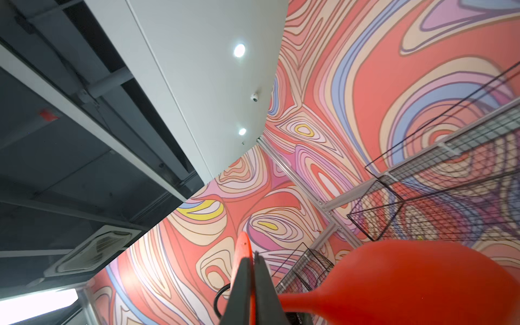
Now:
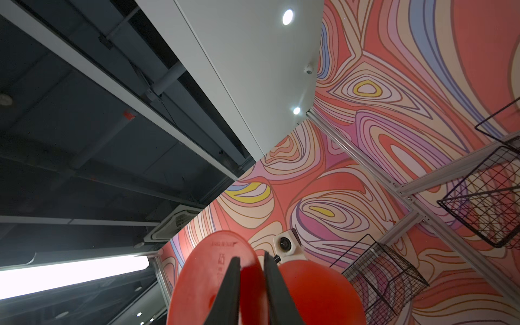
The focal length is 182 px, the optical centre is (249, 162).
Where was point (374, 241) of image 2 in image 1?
[306, 248]
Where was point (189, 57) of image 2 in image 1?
[139, 65]
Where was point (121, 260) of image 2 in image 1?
[40, 296]
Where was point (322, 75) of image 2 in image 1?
[272, 112]
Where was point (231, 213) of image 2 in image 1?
[183, 231]
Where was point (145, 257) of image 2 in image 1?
[74, 291]
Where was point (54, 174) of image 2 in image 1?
out of view
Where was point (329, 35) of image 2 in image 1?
[279, 85]
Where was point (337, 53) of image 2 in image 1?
[284, 100]
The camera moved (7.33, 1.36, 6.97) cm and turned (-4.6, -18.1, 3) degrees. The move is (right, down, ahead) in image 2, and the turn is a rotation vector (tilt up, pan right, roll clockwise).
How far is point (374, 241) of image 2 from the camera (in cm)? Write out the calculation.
Match in image 1: (306, 248)
Lens distortion: small
Without the rotation = (306, 248) rotated by (4.6, 18.1, -3) degrees = (380, 239)
Shift in x = 380 - 374 = 6 px, too small to triangulate
Depth ≈ 68.4 cm
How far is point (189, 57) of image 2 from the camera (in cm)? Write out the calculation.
Match in image 1: (139, 65)
Lens distortion: small, but non-square pixels can throw off triangulation
Depth ≈ 157.5 cm
